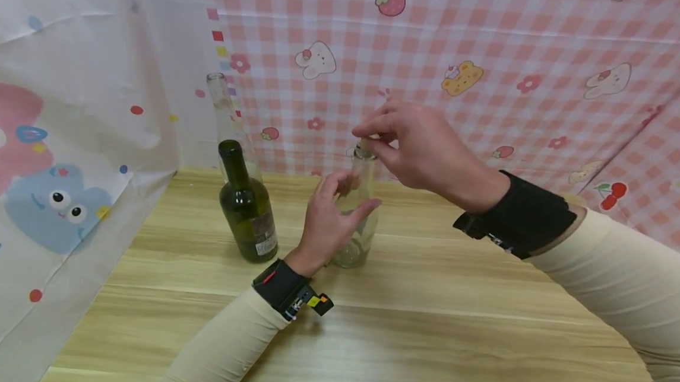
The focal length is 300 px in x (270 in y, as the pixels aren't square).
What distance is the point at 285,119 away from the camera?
62.2cm

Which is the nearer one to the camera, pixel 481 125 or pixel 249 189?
pixel 249 189

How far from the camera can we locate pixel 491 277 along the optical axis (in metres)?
0.562

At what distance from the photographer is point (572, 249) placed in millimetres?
245

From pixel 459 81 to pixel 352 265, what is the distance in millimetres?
426

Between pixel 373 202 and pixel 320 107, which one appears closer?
pixel 373 202

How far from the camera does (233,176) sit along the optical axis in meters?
0.408

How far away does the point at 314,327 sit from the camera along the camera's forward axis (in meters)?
0.490

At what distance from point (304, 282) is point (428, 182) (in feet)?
0.755

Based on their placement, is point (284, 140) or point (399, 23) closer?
point (399, 23)

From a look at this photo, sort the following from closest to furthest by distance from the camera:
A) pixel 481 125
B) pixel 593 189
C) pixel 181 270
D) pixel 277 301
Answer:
pixel 277 301
pixel 181 270
pixel 481 125
pixel 593 189

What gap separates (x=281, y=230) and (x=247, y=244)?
0.130m

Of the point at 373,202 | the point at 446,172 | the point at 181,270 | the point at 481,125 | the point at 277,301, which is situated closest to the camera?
the point at 446,172

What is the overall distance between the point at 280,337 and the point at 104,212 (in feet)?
1.293

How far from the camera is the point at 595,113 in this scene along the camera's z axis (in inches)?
22.88

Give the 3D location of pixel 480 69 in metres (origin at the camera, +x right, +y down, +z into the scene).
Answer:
(0.241, -0.233, 0.528)

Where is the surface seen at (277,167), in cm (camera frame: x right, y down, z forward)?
(-15.8, -6.5, 74.4)

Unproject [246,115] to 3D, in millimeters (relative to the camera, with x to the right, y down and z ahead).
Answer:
(-196, -176, 617)

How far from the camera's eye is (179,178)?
70.8 cm

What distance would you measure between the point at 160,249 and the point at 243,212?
259 millimetres

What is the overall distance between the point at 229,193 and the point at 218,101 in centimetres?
17.3

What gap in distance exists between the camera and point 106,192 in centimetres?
51.7

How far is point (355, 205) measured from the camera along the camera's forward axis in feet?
1.449
